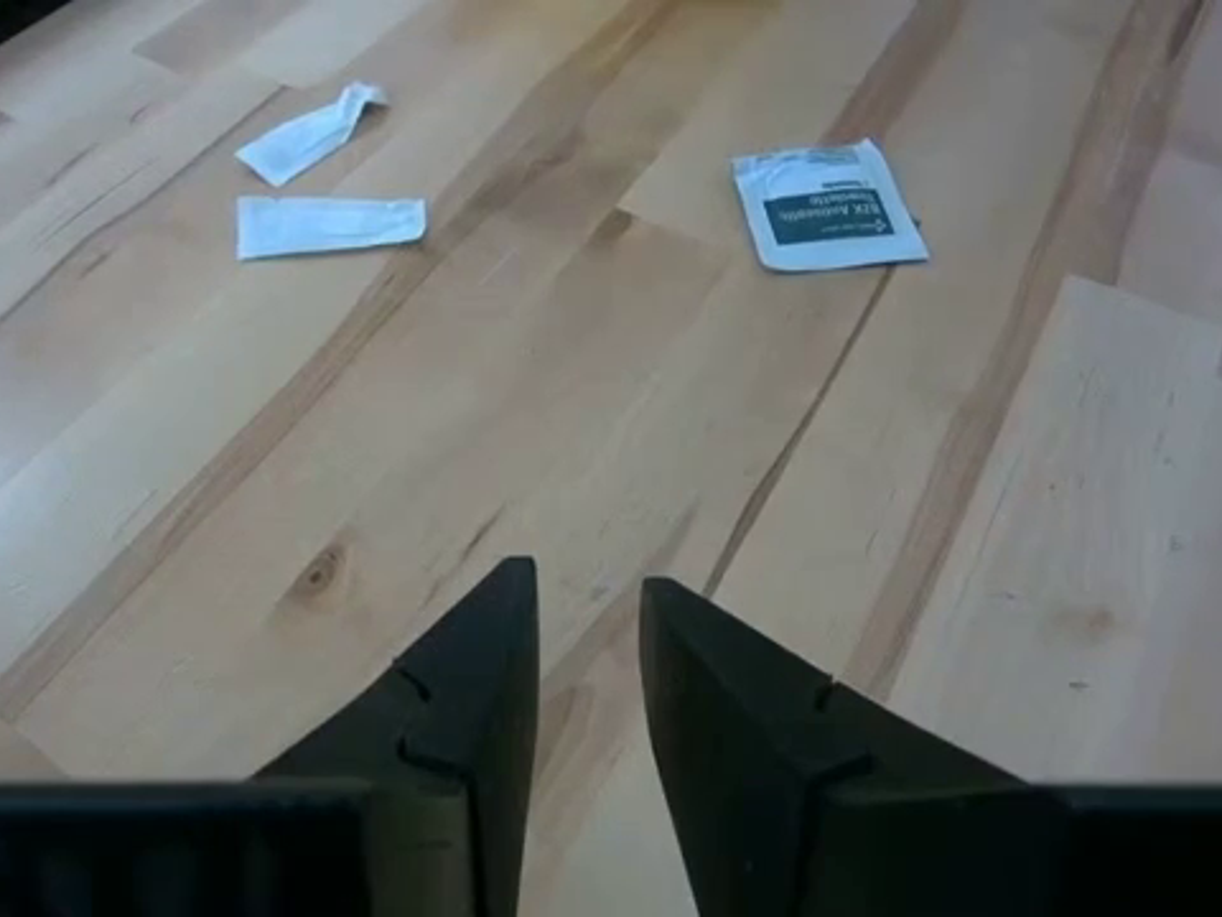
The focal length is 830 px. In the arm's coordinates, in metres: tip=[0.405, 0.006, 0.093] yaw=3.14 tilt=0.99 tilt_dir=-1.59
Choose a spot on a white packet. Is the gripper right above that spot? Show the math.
White packet: at (831, 220)
Where the gripper would land: (548, 779)
Offset right in the picture: about 0.093 m
Offset up in the picture: about 0.167 m
Picture right, in the arm's axes = (cos(yaw), sin(yaw)) = (cos(3.14), sin(3.14)) = (-1.000, 0.002)
Picture up, in the arm's axes = (-sin(yaw), cos(yaw)) = (-0.002, -1.000)
Move = offset right * picture right + offset up * picture up = 0.093 * (-1.000, 0.002) + 0.167 * (-0.002, -1.000) = (-0.093, -0.167) m
Goal = tip + move = (0.405, 0.006) + (-0.093, -0.167) = (0.312, -0.161) m
Distance to move = sqrt((-0.093)^2 + (-0.167)^2) = 0.191 m
Lined up (within 0.02 m)? 0.191 >= 0.02, so no
